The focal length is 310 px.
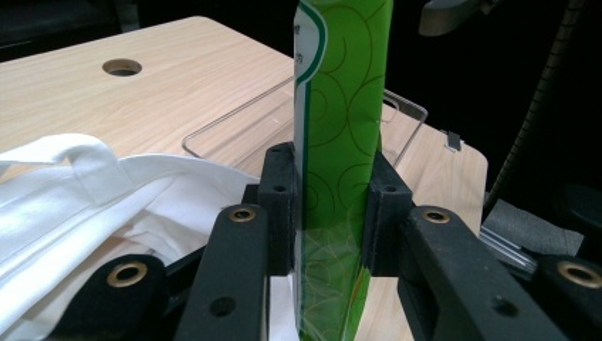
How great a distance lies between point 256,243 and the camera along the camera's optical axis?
65 millimetres

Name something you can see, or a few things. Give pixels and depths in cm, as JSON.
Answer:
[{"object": "packet", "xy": [341, 134], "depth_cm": 7.9}]

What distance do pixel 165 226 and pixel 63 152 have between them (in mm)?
90

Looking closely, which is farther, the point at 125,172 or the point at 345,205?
the point at 125,172

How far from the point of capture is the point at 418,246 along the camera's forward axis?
0.227ft

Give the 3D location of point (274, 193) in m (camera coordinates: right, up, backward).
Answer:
(-0.007, -0.006, -0.081)

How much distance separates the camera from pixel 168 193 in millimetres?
217

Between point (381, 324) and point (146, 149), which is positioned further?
point (146, 149)

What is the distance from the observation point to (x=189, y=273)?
71mm

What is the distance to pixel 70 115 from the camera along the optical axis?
345mm

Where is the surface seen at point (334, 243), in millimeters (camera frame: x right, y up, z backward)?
(10, -21, -90)

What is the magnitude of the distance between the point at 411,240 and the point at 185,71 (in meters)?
0.47

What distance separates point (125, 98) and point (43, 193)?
244 mm

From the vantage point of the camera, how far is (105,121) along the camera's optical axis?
35.1 centimetres

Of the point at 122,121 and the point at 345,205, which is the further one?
the point at 122,121

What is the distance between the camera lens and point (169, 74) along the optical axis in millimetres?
446

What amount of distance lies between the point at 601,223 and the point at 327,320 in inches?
16.63

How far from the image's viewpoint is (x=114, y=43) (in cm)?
46.9
